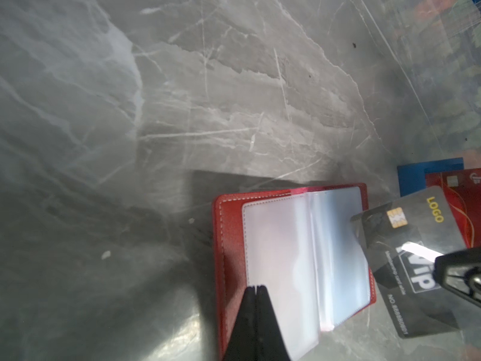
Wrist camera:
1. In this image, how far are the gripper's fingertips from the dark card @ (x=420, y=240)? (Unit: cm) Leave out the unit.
11.7
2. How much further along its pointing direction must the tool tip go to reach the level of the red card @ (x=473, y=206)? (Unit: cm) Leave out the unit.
11.1
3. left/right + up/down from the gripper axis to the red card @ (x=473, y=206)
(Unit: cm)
22.4 to the right and 2.6 down
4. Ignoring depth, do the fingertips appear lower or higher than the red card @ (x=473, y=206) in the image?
lower
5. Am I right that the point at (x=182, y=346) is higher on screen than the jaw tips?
no
